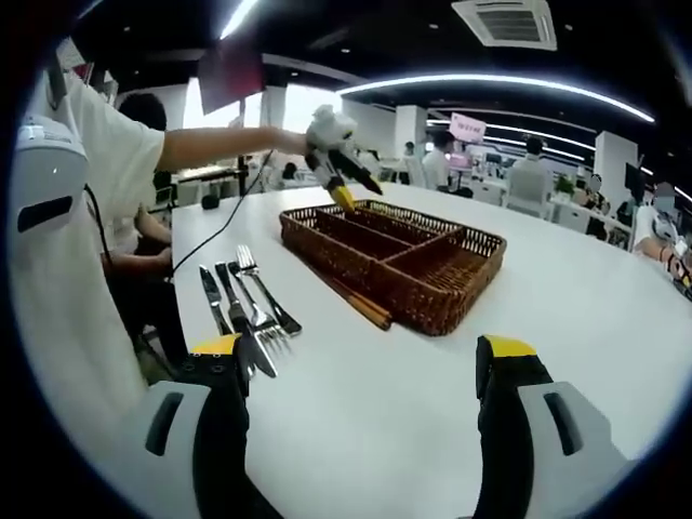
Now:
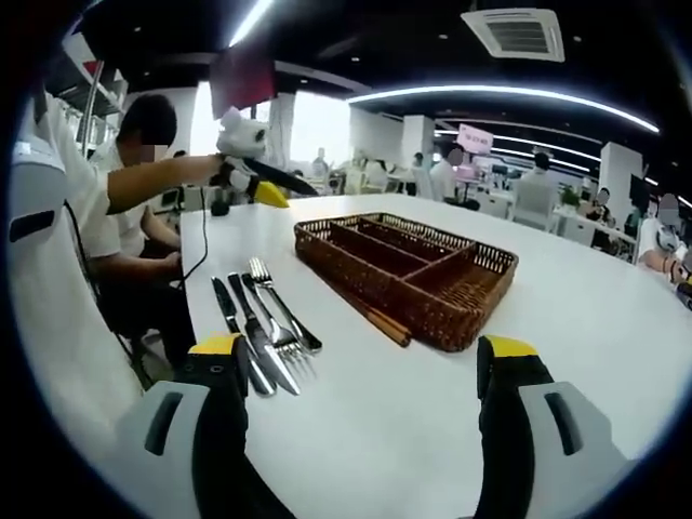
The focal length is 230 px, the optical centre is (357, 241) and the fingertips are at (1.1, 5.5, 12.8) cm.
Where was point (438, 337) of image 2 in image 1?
[420, 321]
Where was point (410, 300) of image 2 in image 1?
[393, 283]
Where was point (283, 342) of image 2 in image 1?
[264, 325]
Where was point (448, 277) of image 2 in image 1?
[434, 261]
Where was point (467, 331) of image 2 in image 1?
[450, 314]
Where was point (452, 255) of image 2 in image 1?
[437, 239]
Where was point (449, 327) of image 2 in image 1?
[431, 309]
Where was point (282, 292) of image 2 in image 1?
[266, 278]
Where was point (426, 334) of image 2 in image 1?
[408, 317]
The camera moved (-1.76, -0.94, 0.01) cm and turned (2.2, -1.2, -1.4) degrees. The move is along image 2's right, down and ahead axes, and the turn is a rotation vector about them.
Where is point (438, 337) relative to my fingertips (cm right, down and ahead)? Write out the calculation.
In image 1: (420, 321)
Lens distortion: too large to triangulate
Depth ≈ 21.2 cm
Right of the camera ≈ 8.4 cm
Down from the camera ≈ 10.0 cm
From the fingertips = (right, down, depth) - fingertips = (8.4, 10.0, 21.2) - (1.1, 5.5, 12.8) = (7.3, 4.5, 8.4) cm
Is that point where the fingertips would close? no
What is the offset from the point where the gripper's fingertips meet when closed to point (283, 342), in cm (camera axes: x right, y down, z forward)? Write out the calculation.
In image 1: (264, 325)
Lens distortion: too large to triangulate
Depth ≈ 20.4 cm
Right of the camera ≈ -7.3 cm
Down from the camera ≈ 10.1 cm
From the fingertips = (right, down, depth) - fingertips = (-7.3, 10.1, 20.4) - (1.1, 5.5, 12.8) = (-8.4, 4.6, 7.6) cm
Is that point where the fingertips would close? no
